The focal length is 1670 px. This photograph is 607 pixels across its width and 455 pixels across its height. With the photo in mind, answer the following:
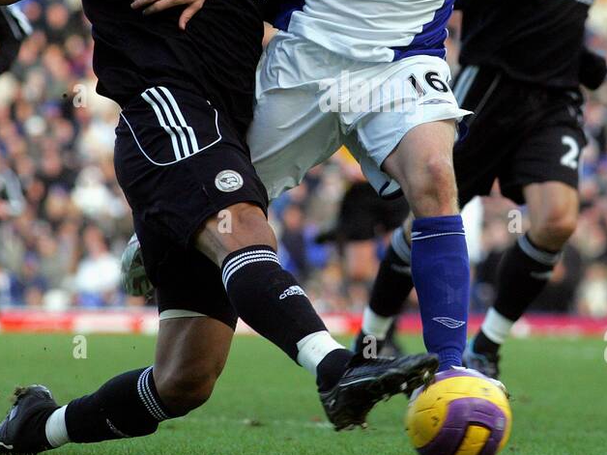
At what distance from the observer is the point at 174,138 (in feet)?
17.2

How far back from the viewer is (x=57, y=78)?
21341 millimetres

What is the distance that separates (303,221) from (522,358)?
21.6ft

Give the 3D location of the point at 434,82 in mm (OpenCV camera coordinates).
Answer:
(449, -497, 5691)

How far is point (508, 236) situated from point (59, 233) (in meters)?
5.30

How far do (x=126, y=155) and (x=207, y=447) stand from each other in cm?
166

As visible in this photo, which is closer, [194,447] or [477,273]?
[194,447]

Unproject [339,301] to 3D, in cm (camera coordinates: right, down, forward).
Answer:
(42, 85, 1921)

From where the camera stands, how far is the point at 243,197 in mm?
5115

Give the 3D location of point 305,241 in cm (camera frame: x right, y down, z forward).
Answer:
(3, 16, 1955)

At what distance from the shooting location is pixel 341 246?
1548cm

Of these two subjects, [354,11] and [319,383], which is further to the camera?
[354,11]

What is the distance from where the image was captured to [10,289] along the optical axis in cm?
1980

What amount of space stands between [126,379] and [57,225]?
565 inches

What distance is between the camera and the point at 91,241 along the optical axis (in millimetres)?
19572

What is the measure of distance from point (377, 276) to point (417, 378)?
404cm

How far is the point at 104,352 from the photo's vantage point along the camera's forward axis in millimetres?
13290

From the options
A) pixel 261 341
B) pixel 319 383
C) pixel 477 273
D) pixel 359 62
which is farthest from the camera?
pixel 477 273

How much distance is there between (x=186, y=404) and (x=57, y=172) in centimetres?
1489

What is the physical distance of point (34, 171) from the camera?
20.3 meters

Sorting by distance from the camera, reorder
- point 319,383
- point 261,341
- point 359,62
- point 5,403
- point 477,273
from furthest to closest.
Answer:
point 477,273, point 261,341, point 5,403, point 359,62, point 319,383

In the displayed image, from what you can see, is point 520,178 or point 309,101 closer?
point 309,101

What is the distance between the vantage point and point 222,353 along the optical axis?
18.5ft
